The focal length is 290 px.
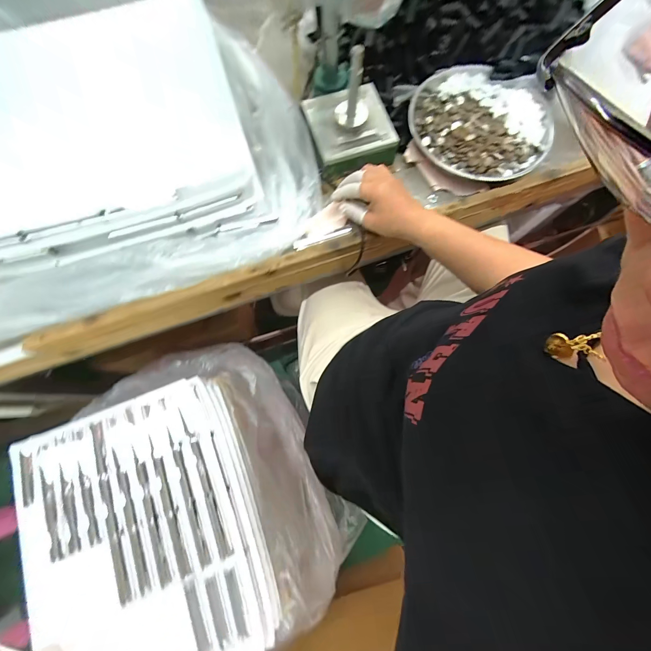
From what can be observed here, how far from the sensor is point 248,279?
42.9 centimetres

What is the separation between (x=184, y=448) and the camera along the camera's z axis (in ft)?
1.580

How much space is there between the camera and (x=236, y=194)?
411 millimetres

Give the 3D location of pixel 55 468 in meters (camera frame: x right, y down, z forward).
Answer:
(-0.437, 0.232, 0.472)

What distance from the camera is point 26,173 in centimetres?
51.1

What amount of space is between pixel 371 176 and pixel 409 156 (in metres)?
0.137

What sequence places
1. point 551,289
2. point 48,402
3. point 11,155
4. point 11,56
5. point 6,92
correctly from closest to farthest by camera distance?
point 551,289, point 11,56, point 6,92, point 11,155, point 48,402

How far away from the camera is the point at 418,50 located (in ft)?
1.629

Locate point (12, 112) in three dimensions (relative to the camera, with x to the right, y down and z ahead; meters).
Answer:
(-0.484, -0.328, 0.450)

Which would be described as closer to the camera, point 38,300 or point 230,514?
point 38,300

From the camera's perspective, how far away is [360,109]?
447 millimetres

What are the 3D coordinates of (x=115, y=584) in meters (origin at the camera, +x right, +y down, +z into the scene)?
(-0.313, 0.386, 0.435)

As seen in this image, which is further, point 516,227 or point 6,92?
point 516,227

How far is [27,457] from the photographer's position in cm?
48.0

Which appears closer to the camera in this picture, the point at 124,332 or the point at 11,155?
the point at 124,332

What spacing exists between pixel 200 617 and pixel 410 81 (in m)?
0.935

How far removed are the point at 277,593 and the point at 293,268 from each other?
0.541 m

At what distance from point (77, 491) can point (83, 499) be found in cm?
1.6

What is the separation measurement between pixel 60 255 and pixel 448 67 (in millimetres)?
666

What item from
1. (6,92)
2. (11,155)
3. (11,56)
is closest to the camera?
(11,56)

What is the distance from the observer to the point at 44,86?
41.0 cm

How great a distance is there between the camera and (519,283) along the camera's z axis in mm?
252

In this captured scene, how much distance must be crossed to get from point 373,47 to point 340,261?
347 millimetres
